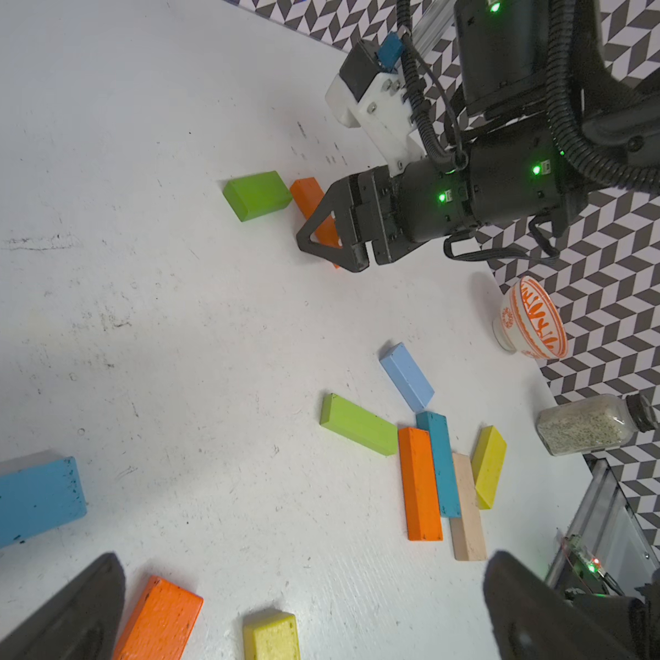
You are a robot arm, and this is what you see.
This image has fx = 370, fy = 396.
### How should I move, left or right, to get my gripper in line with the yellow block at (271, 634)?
left

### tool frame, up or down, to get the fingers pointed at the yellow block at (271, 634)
down

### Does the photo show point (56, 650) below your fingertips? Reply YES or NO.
YES

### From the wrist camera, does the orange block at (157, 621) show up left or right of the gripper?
left

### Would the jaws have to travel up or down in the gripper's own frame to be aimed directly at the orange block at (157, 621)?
down

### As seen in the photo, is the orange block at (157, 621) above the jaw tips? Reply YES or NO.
NO

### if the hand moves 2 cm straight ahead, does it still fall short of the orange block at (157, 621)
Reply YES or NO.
YES

